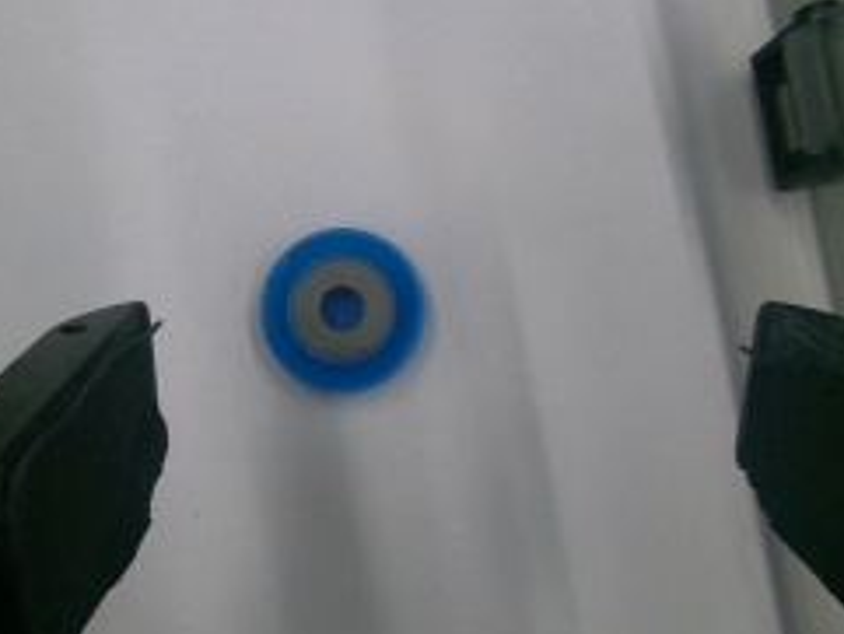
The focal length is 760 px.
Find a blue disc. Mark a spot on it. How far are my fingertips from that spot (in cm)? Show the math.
Where the fingertips would meet: at (440, 352), depth ≈ 11.2 cm
Blue disc: at (341, 288), depth ≈ 13.6 cm
Forward = object depth - fingertip depth = 13.6 - 11.2 = 2.4 cm
Right of the fingertips ≈ -1.6 cm
Down from the fingertips ≈ -1.0 cm
Distance = √(forward² + right² + down²) = √(2.4² + (-1.6)² + (-1.0)²) = 3.1 cm
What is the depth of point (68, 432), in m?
0.071
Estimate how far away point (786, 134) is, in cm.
13.5
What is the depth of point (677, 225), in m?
0.145
